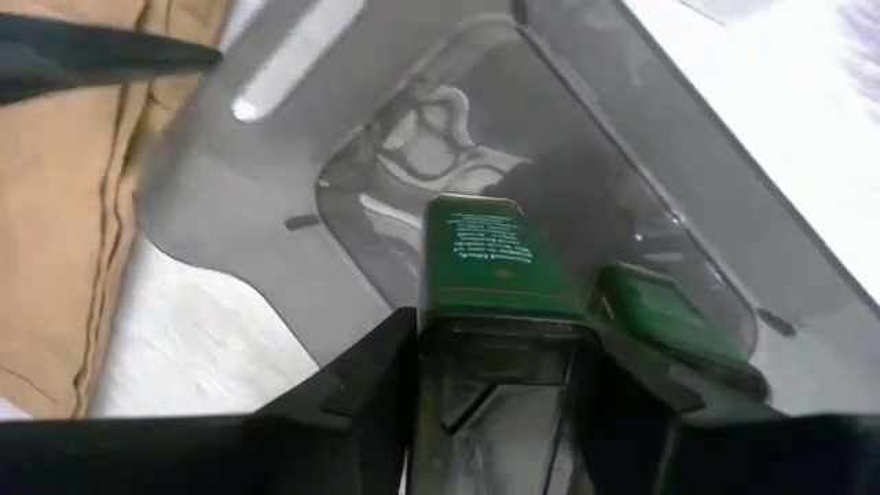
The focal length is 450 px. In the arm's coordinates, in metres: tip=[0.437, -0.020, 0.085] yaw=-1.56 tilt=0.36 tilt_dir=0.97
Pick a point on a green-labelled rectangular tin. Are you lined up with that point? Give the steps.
Green-labelled rectangular tin: pixel (491, 281)
Going straight down, the gripper lands at: (492, 324)
Gap right in the image: about 0.003 m
Gap up in the image: about 0.014 m
Image right, in the arm's axes = (cos(yaw), sin(yaw)) = (cos(-1.56), sin(-1.56)) = (0.011, -1.000)
Image up, in the arm's axes = (-sin(yaw), cos(yaw)) = (1.000, 0.011)
Move = gap right * image right + gap up * image up = 0.003 * (0.011, -1.000) + 0.014 * (1.000, 0.011) = (0.014, -0.003) m
New position = tip + move = (0.437, -0.020) + (0.014, -0.003) = (0.451, -0.023) m
Distance to move = sqrt(0.014^2 + (-0.003)^2) = 0.014 m
Lined up (within 0.02 m)? 0.014 < 0.02, so yes
